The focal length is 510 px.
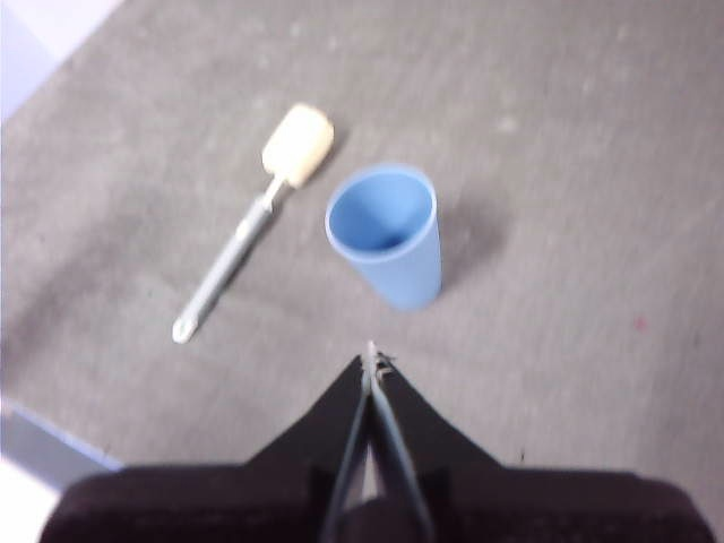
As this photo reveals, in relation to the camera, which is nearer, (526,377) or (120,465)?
(526,377)

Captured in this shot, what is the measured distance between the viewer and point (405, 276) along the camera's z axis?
373 mm

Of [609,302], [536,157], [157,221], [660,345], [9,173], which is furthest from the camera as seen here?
[9,173]

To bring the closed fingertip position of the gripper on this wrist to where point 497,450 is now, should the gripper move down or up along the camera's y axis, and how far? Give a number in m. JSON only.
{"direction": "down", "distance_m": 0.102}

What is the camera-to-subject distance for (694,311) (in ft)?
1.22

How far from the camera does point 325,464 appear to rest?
0.256ft

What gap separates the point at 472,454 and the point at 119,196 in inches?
25.07

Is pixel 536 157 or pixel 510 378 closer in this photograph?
pixel 510 378

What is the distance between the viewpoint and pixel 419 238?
0.34m

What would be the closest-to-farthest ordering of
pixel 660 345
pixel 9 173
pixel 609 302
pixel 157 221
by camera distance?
pixel 660 345, pixel 609 302, pixel 157 221, pixel 9 173

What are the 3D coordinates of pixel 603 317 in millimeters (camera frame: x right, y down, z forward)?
(176, 36, 388)

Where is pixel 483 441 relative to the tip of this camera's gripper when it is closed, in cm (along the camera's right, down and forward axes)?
(8.1, 9.7, 23.3)

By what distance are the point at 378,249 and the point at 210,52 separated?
0.47 m

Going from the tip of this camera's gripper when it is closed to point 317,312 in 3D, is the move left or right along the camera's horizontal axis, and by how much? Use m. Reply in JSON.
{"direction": "left", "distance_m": 0.049}

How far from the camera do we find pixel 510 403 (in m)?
0.38

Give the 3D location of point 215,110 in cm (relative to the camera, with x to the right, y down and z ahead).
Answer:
(-20.0, -20.5, 65.8)

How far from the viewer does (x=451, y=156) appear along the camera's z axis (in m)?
0.51

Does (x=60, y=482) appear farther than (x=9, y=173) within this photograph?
No

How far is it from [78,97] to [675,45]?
0.78 m

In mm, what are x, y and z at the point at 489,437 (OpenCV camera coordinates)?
(85, 120, 367)

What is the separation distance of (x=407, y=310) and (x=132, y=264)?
12.44 inches

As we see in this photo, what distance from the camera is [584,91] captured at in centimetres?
50.5

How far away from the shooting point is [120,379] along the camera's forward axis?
0.48 m

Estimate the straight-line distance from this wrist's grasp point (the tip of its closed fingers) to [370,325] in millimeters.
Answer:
307

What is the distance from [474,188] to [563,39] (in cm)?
21.4

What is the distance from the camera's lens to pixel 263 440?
1.357 ft

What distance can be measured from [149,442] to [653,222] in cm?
45.9
